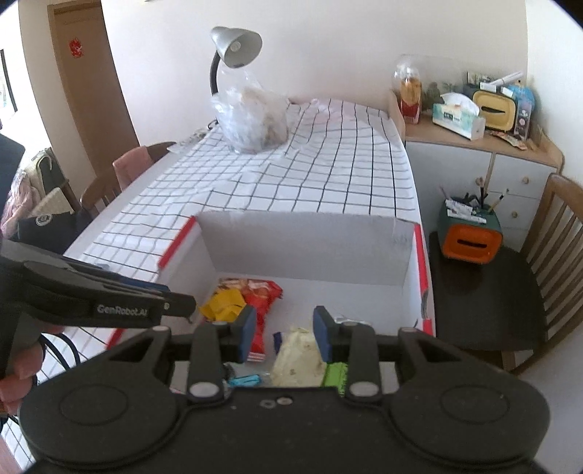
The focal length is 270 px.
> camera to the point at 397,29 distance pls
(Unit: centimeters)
Approx. 67.9cm.
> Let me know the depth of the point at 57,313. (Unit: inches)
Approx. 3.4in.
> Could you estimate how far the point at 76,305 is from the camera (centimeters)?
Approx. 9.4cm.
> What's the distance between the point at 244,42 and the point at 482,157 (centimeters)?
Approx. 78.8cm.
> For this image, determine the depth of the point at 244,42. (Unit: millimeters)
Approx. 634mm.
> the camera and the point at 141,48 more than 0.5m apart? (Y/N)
Y.
